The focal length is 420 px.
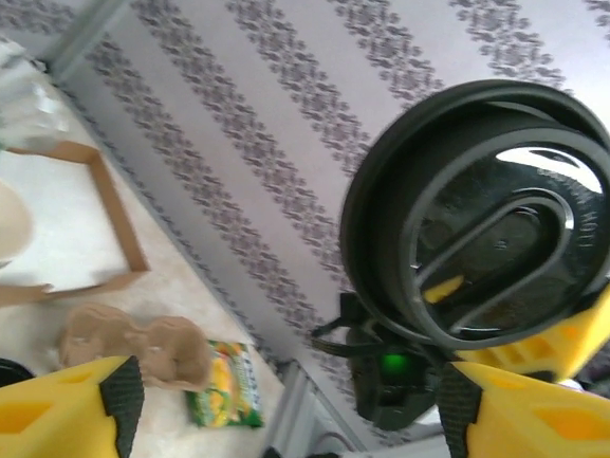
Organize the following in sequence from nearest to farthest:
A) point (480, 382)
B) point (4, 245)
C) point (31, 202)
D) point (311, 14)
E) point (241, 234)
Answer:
1. point (480, 382)
2. point (4, 245)
3. point (31, 202)
4. point (311, 14)
5. point (241, 234)

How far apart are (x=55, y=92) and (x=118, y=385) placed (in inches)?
30.94

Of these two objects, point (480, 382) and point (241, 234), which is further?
point (241, 234)

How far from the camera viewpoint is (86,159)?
609 mm

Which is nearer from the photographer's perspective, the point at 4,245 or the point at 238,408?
the point at 4,245

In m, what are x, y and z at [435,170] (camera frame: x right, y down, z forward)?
(0.032, -0.015, 0.105)

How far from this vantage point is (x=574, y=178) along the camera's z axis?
0.114 meters

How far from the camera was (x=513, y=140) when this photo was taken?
0.105m

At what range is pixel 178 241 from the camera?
0.804 metres

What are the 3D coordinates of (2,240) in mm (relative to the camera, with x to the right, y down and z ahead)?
(-231, 9, 306)

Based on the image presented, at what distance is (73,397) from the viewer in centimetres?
7.0

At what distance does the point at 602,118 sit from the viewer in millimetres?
613

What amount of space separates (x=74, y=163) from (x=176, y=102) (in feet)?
0.721

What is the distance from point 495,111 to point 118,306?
556mm

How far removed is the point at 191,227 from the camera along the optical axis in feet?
2.643

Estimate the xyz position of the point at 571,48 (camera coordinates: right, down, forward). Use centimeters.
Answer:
(37.5, -25.5, 59.4)

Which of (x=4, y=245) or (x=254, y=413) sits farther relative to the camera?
(x=254, y=413)

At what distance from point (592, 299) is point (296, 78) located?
619 mm

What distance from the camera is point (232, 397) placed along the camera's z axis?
1.966ft

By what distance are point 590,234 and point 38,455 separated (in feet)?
0.461

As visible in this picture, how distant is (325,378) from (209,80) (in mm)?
610

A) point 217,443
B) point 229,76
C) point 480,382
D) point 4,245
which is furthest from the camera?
point 229,76

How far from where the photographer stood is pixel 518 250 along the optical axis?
0.410ft
